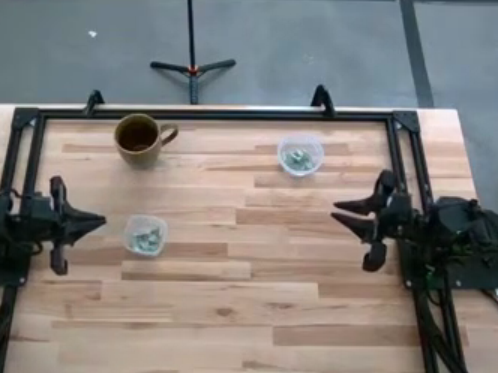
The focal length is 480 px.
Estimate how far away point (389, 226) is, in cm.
83.9
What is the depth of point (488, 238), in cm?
82.8
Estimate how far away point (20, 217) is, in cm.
86.2
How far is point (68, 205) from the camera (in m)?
0.881
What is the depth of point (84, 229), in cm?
87.6
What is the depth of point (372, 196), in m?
0.872
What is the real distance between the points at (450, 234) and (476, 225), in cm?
8.3
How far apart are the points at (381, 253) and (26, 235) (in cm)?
62.3
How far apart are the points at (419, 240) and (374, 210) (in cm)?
9.3
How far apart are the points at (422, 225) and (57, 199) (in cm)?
66.7
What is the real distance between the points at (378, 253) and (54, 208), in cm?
58.9
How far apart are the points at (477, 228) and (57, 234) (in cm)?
74.2
